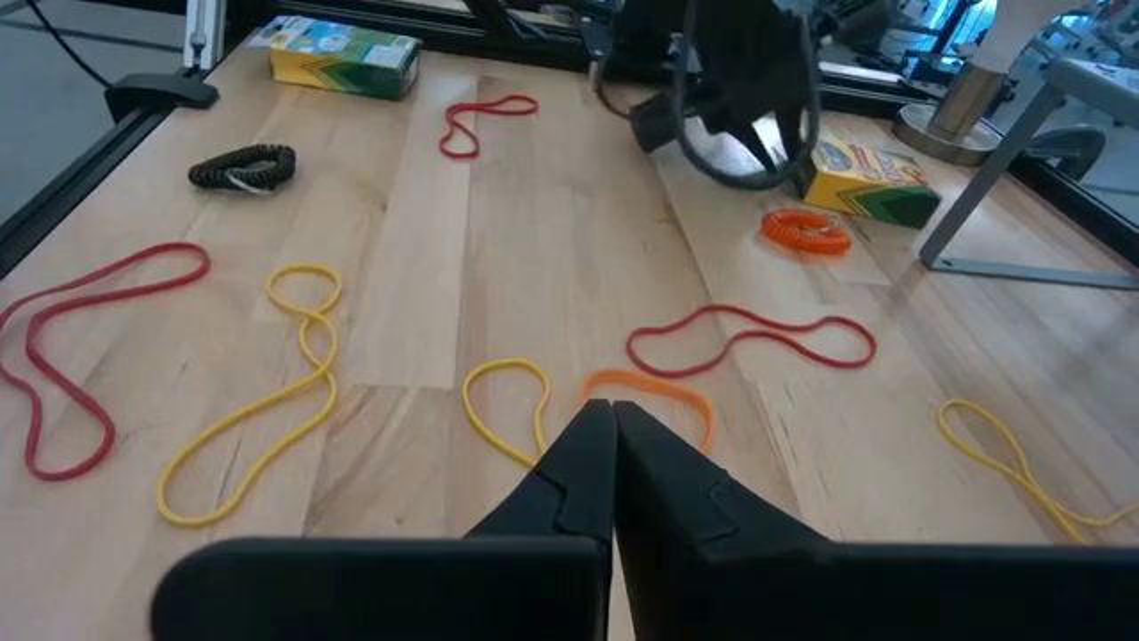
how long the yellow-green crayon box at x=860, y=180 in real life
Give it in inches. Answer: 4.0 inches.
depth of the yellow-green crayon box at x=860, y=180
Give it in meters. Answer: 0.421 meters.
